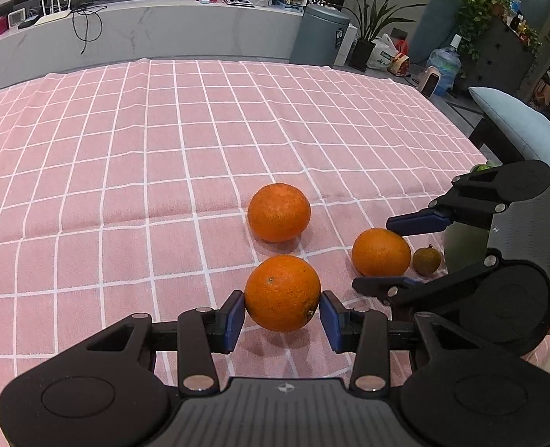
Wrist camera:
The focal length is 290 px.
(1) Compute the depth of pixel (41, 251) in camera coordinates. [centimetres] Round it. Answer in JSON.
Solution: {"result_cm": 17}
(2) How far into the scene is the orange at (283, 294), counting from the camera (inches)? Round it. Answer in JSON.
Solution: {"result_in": 6}
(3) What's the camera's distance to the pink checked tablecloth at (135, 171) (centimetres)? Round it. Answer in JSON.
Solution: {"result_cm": 24}
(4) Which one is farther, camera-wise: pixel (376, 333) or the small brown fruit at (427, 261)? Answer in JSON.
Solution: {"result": "small brown fruit at (427, 261)"}
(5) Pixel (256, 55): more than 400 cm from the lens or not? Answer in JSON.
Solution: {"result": false}
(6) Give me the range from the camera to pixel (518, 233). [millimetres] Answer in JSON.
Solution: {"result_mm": 113}
